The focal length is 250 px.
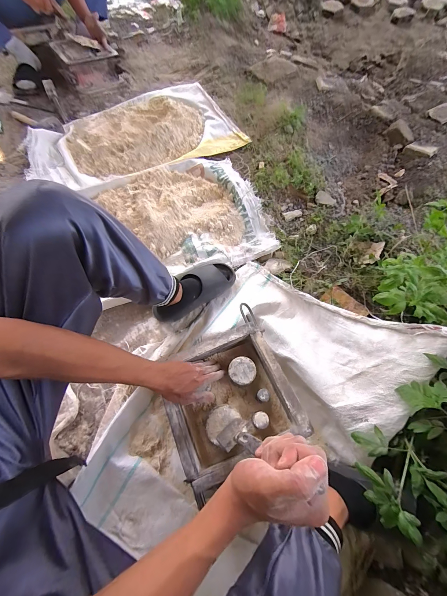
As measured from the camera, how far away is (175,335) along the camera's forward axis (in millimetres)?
677

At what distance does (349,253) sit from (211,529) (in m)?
0.78

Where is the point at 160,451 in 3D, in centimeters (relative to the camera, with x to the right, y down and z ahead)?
(-14.6, 35.3, 57.4)

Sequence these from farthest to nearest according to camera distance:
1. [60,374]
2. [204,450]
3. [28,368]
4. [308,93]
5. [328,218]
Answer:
[308,93], [328,218], [204,450], [60,374], [28,368]

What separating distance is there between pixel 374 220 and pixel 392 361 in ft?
1.79

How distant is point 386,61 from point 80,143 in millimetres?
2192

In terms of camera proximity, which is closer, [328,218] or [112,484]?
[112,484]

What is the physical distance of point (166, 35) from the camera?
58.02 inches

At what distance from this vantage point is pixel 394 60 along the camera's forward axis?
1.89 m

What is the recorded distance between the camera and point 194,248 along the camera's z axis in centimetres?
79.4

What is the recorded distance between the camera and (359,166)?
3.342 ft

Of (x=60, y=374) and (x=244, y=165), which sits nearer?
(x=60, y=374)

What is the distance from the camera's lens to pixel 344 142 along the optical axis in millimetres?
1096

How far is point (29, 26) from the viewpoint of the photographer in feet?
3.65

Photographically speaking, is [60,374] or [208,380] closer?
[60,374]

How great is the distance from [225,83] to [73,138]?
0.77 metres

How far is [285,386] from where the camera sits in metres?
0.51

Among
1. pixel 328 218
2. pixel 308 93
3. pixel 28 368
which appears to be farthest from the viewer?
pixel 308 93

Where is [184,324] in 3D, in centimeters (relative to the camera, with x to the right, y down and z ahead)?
(-11.0, 7.7, 69.9)

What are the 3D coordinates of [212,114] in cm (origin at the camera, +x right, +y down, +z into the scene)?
(-5.1, -78.3, 107.5)

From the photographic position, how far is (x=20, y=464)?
0.32 metres

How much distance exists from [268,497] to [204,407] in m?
0.36

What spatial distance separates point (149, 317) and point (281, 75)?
1.31 meters
